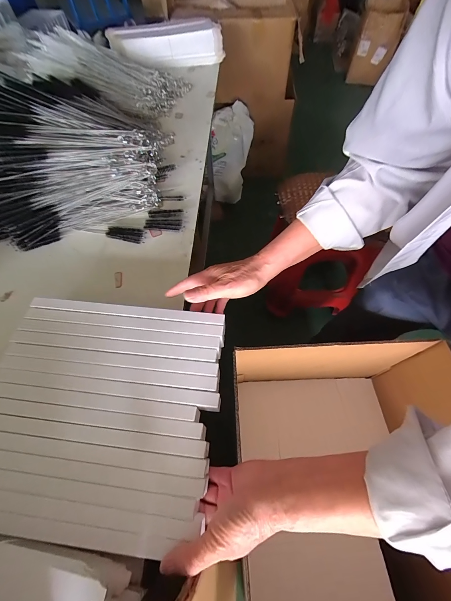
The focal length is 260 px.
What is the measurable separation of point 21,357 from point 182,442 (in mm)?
262

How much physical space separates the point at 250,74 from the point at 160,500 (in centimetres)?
135.6

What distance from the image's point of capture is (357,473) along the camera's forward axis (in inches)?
9.58

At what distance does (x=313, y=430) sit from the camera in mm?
691

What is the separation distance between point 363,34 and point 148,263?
2.118 meters

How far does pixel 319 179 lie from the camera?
83.4 cm

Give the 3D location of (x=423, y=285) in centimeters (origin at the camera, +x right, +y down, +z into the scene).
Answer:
(36.0, -2.6, 46.4)

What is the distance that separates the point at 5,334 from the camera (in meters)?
0.462

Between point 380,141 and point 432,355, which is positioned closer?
point 380,141

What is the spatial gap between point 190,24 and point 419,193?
1.059m

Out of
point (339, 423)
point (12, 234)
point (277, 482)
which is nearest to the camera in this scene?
point (277, 482)

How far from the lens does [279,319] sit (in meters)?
1.081

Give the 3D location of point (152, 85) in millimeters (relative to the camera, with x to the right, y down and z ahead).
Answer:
(-210, -615, 731)

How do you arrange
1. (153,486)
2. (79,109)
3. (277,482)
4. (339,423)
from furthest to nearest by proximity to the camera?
(339,423), (79,109), (153,486), (277,482)

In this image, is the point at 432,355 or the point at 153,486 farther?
the point at 432,355

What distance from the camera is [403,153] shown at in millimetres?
266

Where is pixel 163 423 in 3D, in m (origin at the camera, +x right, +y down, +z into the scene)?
(-0.079, 0.155, 0.321)

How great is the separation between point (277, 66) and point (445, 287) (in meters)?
1.133

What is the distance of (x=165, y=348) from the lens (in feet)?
1.213

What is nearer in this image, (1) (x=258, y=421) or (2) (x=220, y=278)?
(2) (x=220, y=278)

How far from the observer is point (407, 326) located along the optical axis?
57.9 cm

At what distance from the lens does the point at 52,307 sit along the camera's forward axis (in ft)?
1.325

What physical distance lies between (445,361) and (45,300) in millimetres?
737
